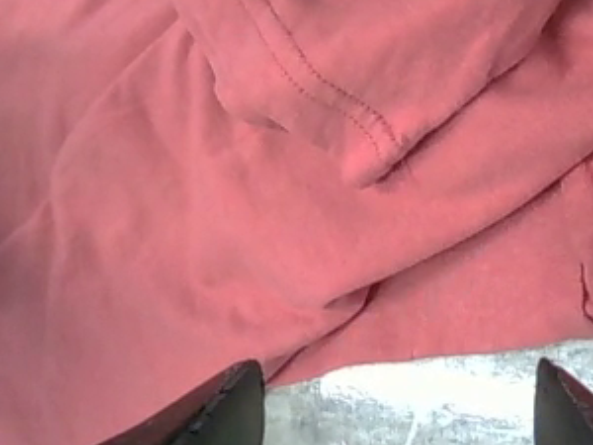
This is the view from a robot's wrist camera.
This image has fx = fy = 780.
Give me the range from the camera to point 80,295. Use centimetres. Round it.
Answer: 33 cm.
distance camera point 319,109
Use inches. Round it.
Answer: 9 in.
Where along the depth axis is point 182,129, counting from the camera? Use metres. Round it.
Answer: 0.26 m.
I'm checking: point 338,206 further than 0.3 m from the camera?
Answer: No.
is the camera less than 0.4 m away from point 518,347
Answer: Yes.
